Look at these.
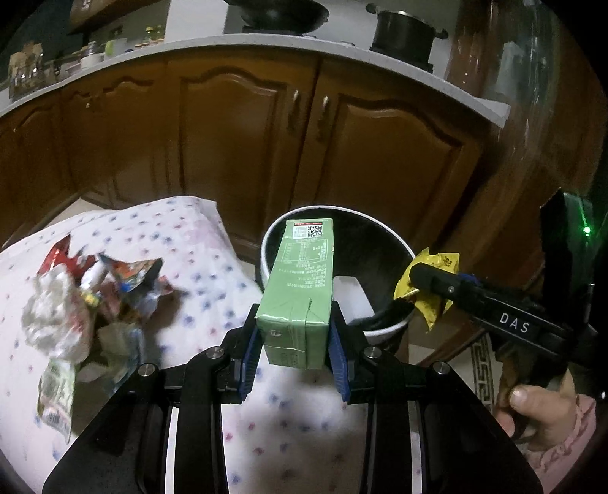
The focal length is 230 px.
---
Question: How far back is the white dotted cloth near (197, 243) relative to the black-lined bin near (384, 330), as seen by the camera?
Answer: 7.3 centimetres.

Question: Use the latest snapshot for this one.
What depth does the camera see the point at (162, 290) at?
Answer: 18.3 centimetres.

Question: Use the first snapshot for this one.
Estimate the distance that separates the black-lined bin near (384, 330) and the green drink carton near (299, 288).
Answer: 13.1 centimetres.

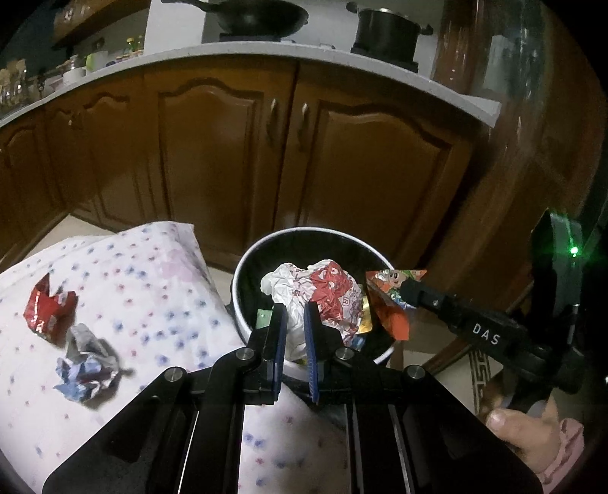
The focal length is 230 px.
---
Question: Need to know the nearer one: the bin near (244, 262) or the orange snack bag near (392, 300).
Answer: The orange snack bag.

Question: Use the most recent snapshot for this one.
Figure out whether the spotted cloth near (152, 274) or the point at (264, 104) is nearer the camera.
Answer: The spotted cloth near (152, 274).

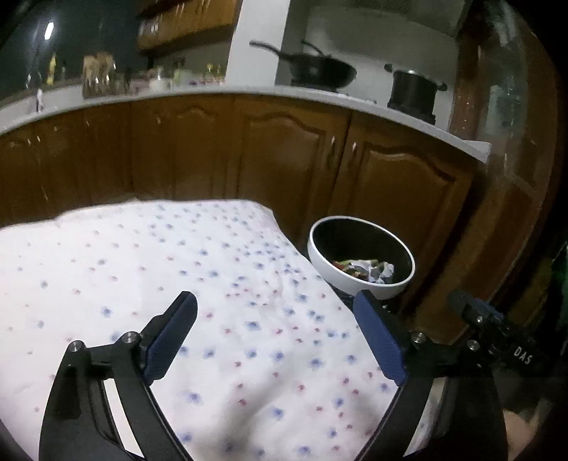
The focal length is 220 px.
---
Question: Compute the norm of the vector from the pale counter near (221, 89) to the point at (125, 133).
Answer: 87.9 centimetres.

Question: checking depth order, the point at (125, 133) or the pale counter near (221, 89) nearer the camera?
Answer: The pale counter near (221, 89).

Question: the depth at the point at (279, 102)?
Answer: 66.7 centimetres.

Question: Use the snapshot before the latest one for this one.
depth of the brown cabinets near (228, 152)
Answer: 56.1 centimetres.

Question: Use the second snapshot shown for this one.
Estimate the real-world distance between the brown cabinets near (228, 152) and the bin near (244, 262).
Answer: 42.0 centimetres.

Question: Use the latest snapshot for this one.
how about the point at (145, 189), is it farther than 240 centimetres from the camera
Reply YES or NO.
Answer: NO.

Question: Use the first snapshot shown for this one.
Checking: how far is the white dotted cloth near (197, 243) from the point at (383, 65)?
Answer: 49.7 centimetres.

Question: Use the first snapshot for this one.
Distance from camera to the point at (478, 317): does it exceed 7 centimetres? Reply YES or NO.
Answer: YES.

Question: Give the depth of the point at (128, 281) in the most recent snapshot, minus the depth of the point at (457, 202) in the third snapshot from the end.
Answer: -27.9 centimetres.

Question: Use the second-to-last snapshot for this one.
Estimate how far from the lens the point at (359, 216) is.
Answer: 60.7 centimetres.

